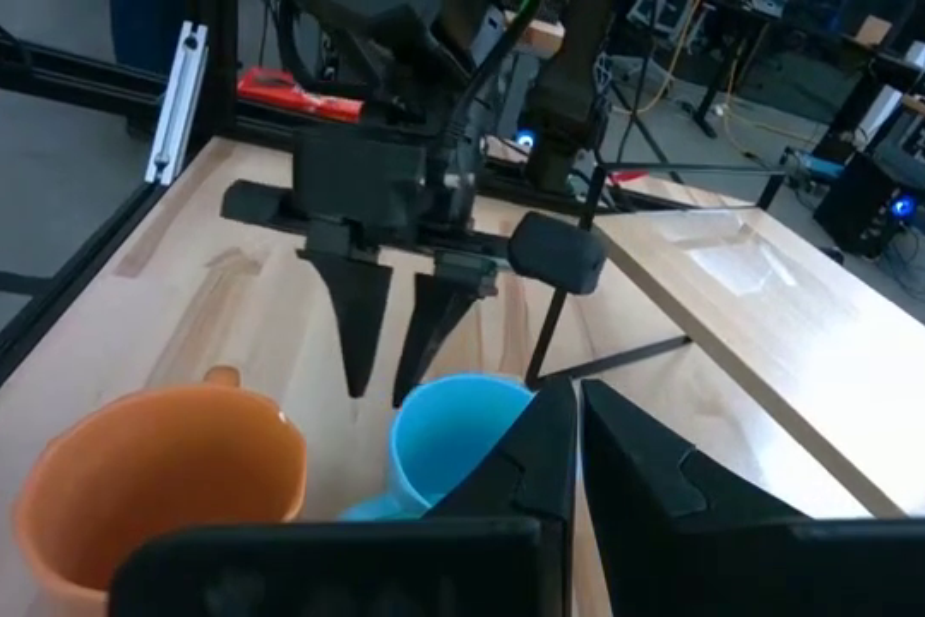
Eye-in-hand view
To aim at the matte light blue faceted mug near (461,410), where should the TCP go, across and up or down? 4.8 centimetres to the left and 9.0 centimetres down to line up with the matte light blue faceted mug near (461,410).
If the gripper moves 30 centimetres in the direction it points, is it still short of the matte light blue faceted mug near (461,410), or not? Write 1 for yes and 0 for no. 0
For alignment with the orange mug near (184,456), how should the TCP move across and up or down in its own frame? Aligning the claw with the orange mug near (184,456) in the gripper frame takes 16.3 centimetres to the left and 8.9 centimetres down.
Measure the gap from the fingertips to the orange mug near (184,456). Distance is 21.3 centimetres.
